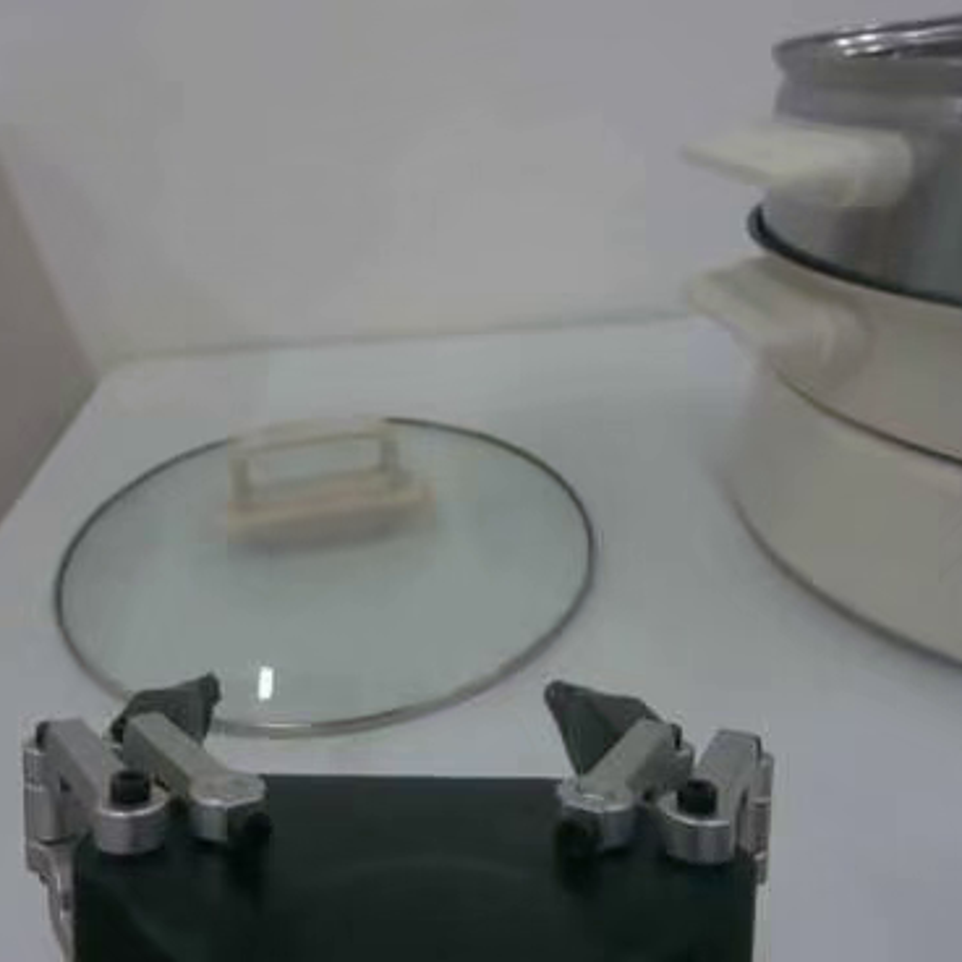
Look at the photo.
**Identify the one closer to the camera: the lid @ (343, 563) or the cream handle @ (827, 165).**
the cream handle

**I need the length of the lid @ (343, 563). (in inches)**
about 10.7 inches

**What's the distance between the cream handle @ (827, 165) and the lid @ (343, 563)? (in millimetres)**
about 272 millimetres

